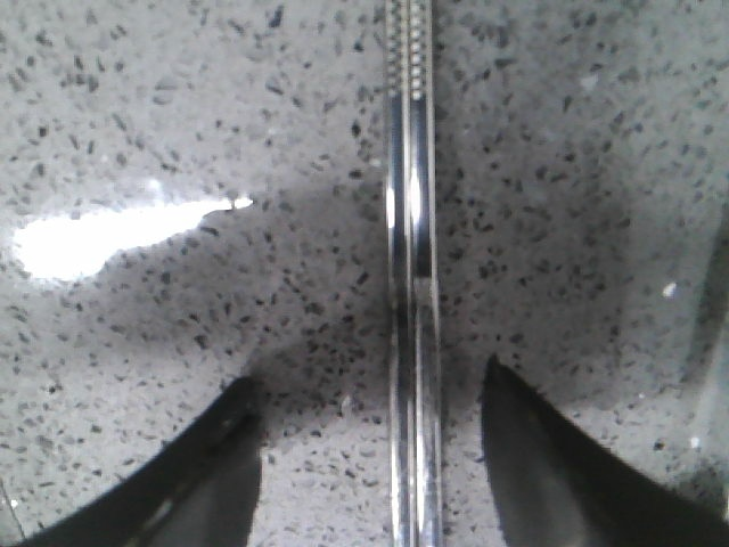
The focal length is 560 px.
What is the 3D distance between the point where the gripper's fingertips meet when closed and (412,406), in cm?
1.4

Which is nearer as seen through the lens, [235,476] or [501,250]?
[235,476]

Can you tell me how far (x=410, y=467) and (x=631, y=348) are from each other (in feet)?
0.188

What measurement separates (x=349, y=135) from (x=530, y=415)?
2.32 inches

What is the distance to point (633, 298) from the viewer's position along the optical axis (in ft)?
0.399

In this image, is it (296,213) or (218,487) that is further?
(296,213)

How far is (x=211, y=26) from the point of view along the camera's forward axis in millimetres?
98

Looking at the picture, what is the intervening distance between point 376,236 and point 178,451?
5.3 cm

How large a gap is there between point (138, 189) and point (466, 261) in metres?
0.066

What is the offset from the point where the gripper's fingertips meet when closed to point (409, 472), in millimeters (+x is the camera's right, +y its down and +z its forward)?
(8, 18, 17)

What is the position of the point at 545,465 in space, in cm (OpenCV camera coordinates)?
(2.6, 2.9, 8.0)

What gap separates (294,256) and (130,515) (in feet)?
0.186

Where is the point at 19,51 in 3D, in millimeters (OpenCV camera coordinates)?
(-59, -36, 97)

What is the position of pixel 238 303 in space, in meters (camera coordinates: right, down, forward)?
(-0.025, 0.009, 0.116)

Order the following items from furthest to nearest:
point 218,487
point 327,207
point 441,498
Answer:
point 441,498 > point 327,207 > point 218,487

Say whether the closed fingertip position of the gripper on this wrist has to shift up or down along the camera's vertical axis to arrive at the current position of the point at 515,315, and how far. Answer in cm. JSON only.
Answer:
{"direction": "up", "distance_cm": 2.0}

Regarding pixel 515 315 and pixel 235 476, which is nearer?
pixel 235 476

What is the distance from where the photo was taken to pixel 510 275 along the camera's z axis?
118 millimetres

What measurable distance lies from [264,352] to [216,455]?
37 millimetres

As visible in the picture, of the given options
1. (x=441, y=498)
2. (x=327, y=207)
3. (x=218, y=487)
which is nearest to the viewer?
(x=218, y=487)

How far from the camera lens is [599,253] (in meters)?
0.118

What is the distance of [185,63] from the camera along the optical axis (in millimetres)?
100

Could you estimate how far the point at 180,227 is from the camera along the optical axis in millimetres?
110

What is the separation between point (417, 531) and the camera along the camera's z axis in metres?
0.140

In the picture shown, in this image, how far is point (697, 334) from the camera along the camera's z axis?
126 mm

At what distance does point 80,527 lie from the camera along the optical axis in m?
0.067

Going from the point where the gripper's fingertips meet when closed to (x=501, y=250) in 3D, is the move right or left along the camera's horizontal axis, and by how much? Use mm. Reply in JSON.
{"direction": "right", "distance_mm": 26}
